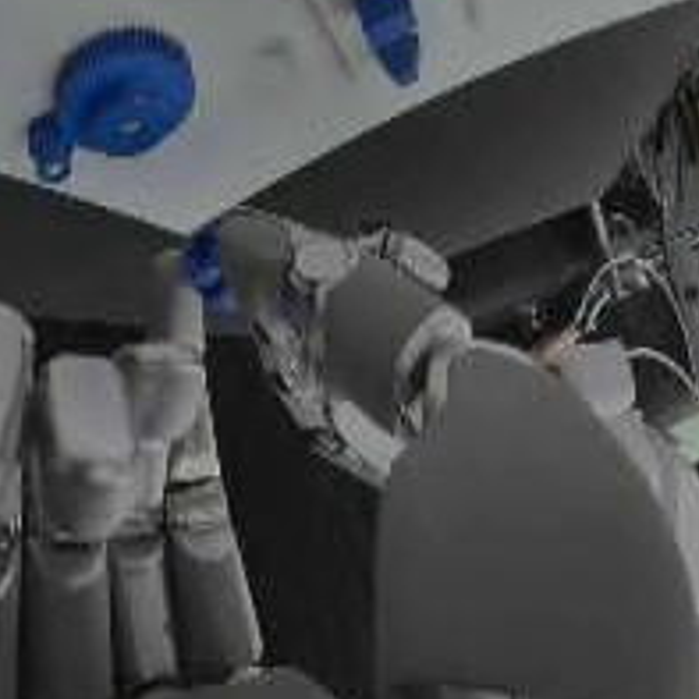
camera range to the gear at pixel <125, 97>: 16.6 centimeters.
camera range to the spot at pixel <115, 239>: 32.5 centimeters.
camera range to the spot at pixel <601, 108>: 36.7 centimeters.
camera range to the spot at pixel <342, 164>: 35.0 centimeters.
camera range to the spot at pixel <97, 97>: 16.5 centimeters.
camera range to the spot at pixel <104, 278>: 38.0 centimeters.
